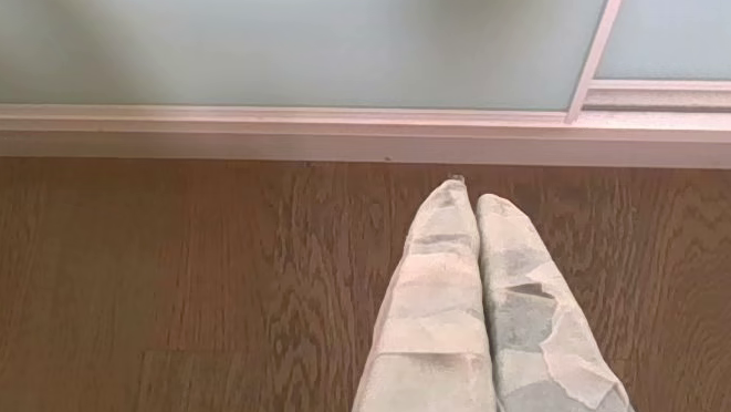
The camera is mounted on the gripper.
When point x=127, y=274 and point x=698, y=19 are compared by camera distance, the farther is point x=127, y=274.
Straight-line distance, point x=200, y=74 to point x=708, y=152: 54 cm.
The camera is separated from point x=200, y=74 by 71 cm.
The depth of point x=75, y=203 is 81 cm.
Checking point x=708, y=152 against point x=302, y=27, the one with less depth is point x=302, y=27.
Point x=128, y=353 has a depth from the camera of 73 cm.
